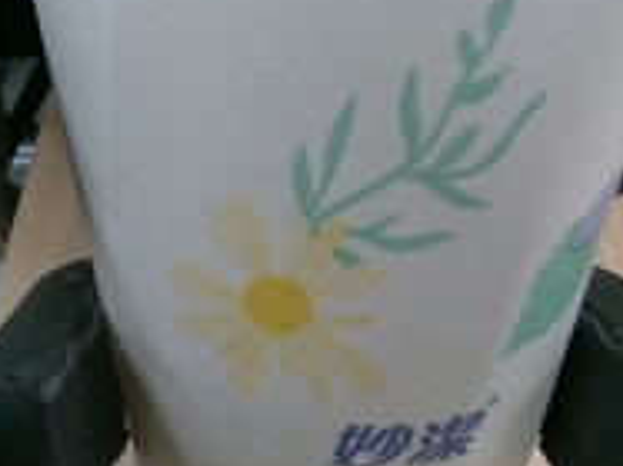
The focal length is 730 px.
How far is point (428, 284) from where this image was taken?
65mm

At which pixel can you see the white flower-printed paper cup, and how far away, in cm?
(344, 204), 6.1 cm

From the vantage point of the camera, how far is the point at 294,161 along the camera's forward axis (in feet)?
0.194

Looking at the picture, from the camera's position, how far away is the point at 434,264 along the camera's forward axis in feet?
0.211

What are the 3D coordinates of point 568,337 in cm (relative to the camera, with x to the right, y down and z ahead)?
(2.9, 1.2, 8.4)

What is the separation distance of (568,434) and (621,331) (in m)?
0.015

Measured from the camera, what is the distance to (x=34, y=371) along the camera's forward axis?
70 mm

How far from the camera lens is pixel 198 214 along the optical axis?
0.063 metres

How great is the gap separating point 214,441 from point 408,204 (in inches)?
1.39

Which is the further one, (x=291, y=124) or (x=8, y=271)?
(x=8, y=271)

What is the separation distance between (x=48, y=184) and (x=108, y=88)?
261mm

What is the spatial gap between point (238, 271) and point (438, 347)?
0.021 m

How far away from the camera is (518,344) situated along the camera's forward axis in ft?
0.241

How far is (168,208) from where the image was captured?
64mm

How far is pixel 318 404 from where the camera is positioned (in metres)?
0.072

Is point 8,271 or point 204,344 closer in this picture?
point 204,344

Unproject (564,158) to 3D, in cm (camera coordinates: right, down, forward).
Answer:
(2.1, -0.6, 6.2)
